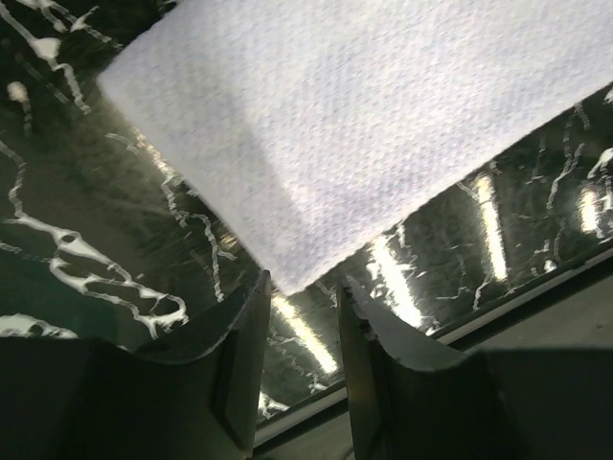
Input: What depth would a depth sensor at the camera report for the surface at [163, 187]? [centimetres] A rough figure will do. Use a full sentence.
Output: From the lens, the surface at [163, 187] is about 17 cm away.
Input: Find the distance between the surface at [95, 114] and the surface at [213, 149]. [centimetres] A rough figure will do. Use a full sentence.
Output: Going straight from the surface at [95, 114] to the surface at [213, 149] covers 5 cm.
Input: Measure how far the surface at [471, 251] and the surface at [181, 42] are from each other. [centimetres] A rough figure will do. Use a full sentence.
Output: The vector from the surface at [471, 251] to the surface at [181, 42] has a length of 21 cm.
Input: In the actual world, the surface at [265, 310] is how far from the surface at [66, 76]? [centimetres] A rough figure will do. Use a full sentence.
Output: distance from the surface at [265, 310] to the surface at [66, 76] is roughly 12 cm
